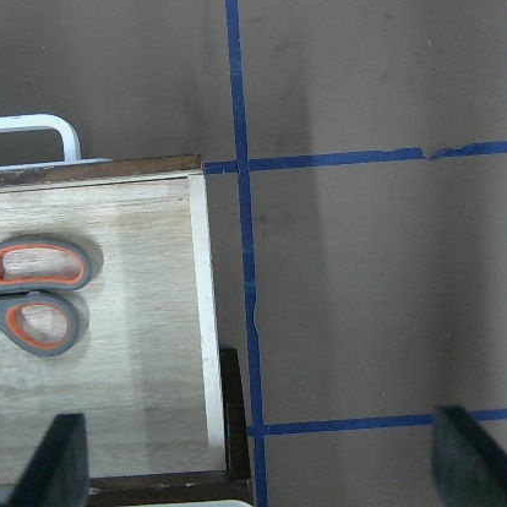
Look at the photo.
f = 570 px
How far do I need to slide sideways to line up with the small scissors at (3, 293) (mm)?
152 millimetres left.
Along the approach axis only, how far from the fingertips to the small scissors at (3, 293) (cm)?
21.2 centimetres.
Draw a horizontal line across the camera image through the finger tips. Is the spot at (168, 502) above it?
No.
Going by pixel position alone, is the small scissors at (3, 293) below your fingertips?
No.
